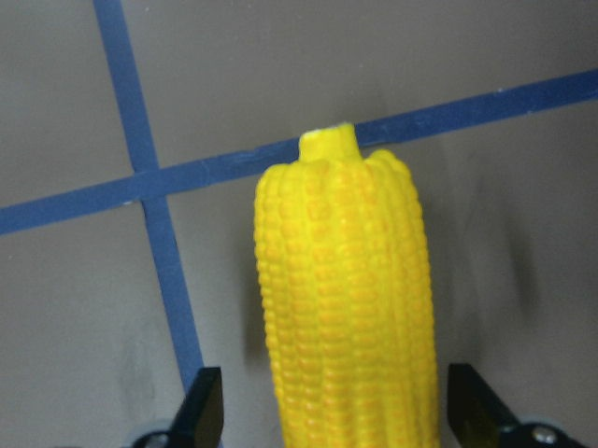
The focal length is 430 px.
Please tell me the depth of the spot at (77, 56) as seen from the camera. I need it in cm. 15.6 cm
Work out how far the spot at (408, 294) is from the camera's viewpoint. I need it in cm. 11.6 cm
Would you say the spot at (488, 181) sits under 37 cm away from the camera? yes
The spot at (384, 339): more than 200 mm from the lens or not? no
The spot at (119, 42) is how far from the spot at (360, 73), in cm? 8.7 cm
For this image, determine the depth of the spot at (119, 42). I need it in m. 0.155 m
